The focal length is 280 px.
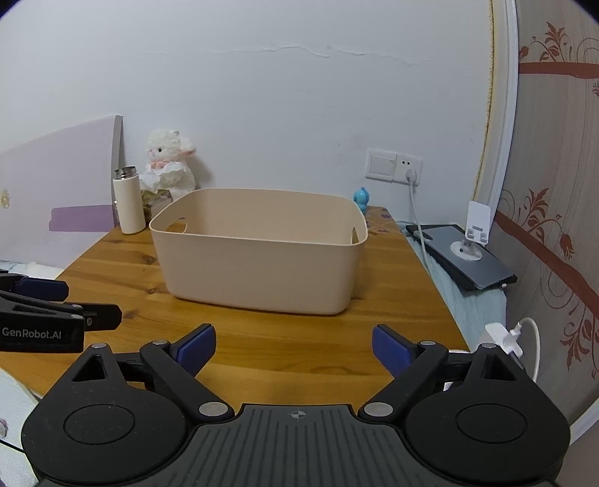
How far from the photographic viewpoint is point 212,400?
60 millimetres

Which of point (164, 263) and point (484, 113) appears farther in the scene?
point (484, 113)

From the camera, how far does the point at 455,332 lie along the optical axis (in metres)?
0.36

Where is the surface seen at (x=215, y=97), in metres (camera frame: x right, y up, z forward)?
(-0.238, 0.469, 0.673)

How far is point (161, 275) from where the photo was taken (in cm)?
44.1

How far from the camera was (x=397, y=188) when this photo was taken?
2.626 feet

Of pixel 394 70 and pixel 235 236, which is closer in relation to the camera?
pixel 235 236

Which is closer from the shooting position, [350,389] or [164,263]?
[350,389]

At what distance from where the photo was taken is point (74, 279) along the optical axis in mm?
406

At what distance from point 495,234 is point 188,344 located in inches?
37.71

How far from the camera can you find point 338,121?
0.71m

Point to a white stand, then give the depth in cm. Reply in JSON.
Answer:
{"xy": [464, 251], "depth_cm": 66.8}

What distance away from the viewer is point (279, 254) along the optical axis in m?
0.32

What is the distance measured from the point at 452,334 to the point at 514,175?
637mm

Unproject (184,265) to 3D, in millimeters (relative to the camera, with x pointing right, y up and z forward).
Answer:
(-149, -4, 341)

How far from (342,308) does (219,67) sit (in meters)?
0.72

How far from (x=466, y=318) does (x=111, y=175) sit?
107.1 cm

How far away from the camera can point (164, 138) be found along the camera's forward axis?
64.5 cm

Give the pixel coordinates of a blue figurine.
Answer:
(362, 198)
